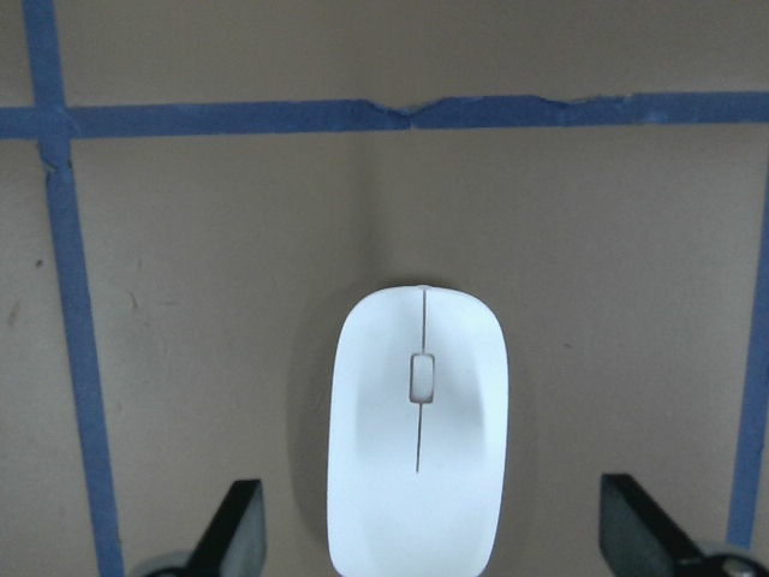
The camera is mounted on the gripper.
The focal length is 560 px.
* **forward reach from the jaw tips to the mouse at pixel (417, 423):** 2.3 centimeters
